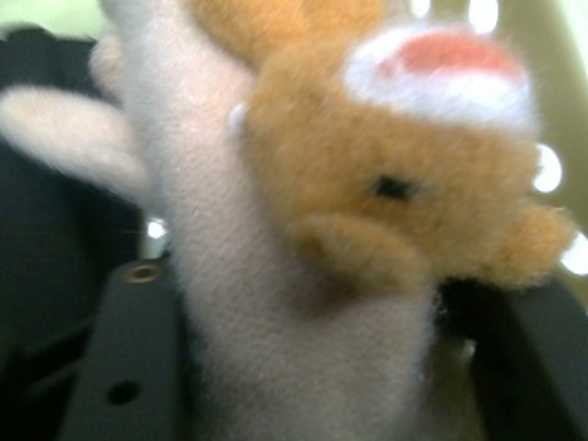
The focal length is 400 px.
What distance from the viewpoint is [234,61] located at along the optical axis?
0.261ft

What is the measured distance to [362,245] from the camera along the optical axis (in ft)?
0.220

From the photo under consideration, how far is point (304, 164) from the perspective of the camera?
0.224 ft

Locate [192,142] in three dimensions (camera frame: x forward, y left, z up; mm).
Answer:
(76, 20, 15)

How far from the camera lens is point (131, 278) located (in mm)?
76

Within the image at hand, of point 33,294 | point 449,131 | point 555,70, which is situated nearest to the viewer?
point 449,131

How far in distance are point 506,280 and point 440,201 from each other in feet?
0.069

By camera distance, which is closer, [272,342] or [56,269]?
[272,342]

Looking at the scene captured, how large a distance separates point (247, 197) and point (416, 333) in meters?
0.040

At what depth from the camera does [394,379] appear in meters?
0.071

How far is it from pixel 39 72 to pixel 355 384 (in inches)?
4.62

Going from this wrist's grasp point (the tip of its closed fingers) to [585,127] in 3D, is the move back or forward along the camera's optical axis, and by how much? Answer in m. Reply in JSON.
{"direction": "forward", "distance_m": 0.033}

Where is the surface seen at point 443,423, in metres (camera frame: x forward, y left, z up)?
(0.077, -0.029, -0.039)

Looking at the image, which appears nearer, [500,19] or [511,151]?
[511,151]

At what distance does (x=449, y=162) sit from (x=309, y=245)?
27mm

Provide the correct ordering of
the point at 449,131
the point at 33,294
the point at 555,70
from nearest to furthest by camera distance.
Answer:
the point at 449,131 < the point at 33,294 < the point at 555,70

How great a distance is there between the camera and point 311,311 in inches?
2.81

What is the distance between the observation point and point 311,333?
0.071m

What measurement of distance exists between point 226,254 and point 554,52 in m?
0.148

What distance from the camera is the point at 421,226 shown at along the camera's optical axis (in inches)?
2.68

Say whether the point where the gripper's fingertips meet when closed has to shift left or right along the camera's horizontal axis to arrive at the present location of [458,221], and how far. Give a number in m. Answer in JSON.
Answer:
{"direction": "right", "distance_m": 0.020}

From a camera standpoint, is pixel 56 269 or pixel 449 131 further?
pixel 56 269

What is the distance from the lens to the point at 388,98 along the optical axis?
0.066m

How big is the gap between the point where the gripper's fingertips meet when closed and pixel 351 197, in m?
0.044

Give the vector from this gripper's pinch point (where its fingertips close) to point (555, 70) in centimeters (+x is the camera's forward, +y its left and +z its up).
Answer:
(3.5, -8.8, 5.7)

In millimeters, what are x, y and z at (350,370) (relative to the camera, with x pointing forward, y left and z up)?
(71, -10, -27)
